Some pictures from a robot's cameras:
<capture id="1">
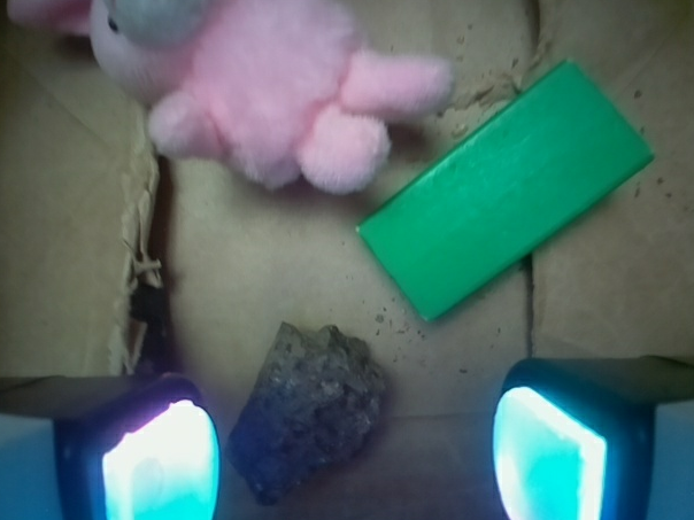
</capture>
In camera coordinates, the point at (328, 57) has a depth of 7.4 cm.
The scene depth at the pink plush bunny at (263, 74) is 7.3 cm.
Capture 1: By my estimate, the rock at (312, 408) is 8.3 cm from the camera.
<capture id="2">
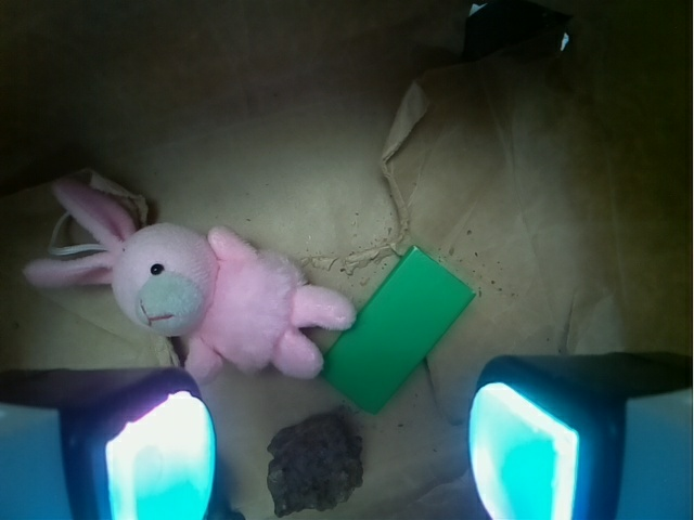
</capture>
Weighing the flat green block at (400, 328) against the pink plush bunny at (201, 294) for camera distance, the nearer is the pink plush bunny.
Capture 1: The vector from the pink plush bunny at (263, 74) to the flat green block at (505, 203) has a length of 5.7 cm.
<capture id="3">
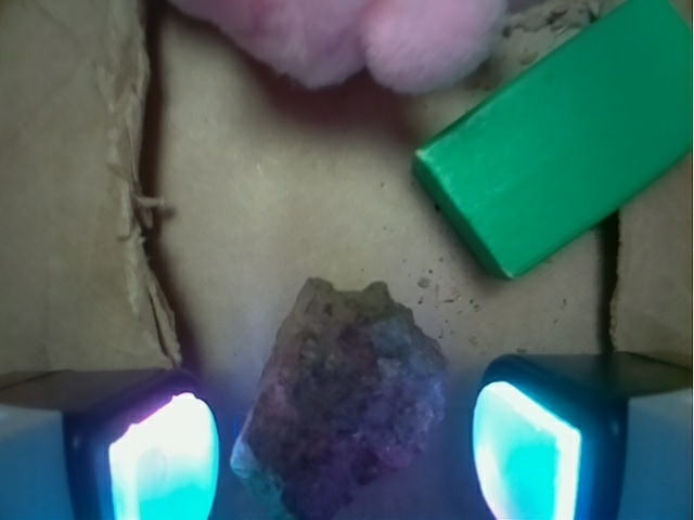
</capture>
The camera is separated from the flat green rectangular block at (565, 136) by 5.9 cm.
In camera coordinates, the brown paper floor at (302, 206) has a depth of 7.6 cm.
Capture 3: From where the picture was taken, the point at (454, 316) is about 7.6 cm away.
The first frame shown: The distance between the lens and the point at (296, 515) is 10.0 cm.
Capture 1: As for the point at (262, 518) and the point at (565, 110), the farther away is the point at (262, 518).
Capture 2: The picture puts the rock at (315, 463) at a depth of 13.0 cm.
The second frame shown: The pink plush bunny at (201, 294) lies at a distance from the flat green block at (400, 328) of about 7.2 cm.
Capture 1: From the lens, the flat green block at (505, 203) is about 8.3 cm away.
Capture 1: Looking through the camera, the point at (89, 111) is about 10.4 cm away.
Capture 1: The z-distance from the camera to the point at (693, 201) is 9.5 cm.
